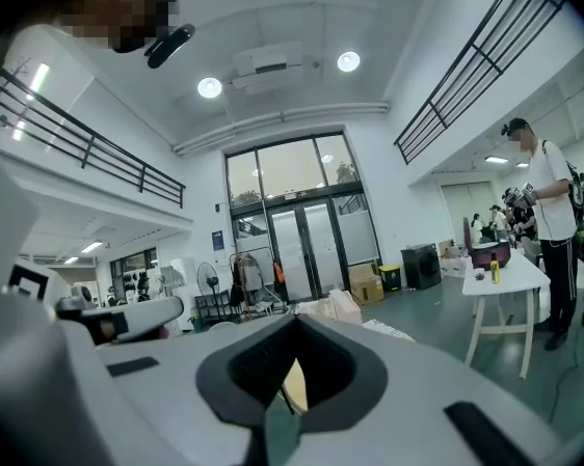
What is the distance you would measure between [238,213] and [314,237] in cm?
186.6

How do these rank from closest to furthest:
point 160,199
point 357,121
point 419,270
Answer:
point 419,270 → point 160,199 → point 357,121

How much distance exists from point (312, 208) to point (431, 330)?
309.5 cm

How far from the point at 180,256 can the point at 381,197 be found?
16.185 ft

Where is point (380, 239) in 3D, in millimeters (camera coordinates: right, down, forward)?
(1928, 123, 3096)

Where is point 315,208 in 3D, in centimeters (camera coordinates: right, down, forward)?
(53.4, -57.8, 354.9)

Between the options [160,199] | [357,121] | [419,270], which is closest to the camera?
[419,270]

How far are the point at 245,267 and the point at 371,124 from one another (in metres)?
4.659

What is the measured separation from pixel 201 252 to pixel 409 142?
5399 mm

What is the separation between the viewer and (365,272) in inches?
113.63

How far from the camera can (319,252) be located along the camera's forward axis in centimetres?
342.4

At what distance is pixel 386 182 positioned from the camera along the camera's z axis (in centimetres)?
316.8

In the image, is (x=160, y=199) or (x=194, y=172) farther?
(x=194, y=172)

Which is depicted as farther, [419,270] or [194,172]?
[194,172]

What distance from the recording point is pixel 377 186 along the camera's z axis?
125.17 inches

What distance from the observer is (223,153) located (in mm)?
3823

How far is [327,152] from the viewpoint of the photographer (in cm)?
373.4

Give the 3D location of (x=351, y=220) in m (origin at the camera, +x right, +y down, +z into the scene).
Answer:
(1.363, -0.294, 3.422)

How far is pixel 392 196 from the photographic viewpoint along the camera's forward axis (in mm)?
3119

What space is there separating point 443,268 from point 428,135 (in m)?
2.773

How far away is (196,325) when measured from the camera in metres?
2.635

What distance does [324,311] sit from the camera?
2.610 m
